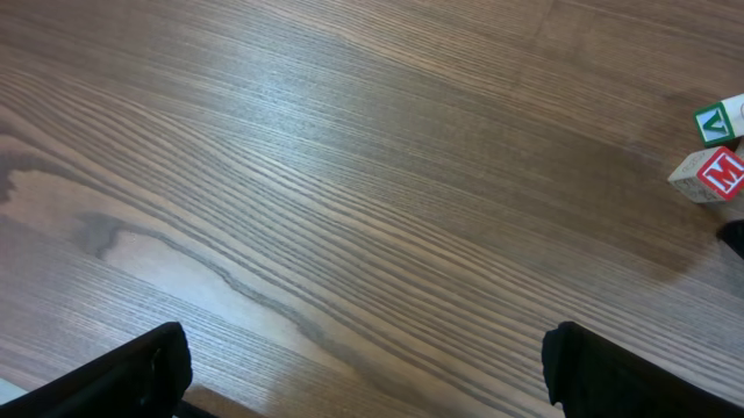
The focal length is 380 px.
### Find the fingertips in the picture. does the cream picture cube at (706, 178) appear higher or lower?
higher

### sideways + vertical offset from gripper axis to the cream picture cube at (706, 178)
right by 245mm; down by 28mm

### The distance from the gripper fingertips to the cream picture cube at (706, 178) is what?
309mm

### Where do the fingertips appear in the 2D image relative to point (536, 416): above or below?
above

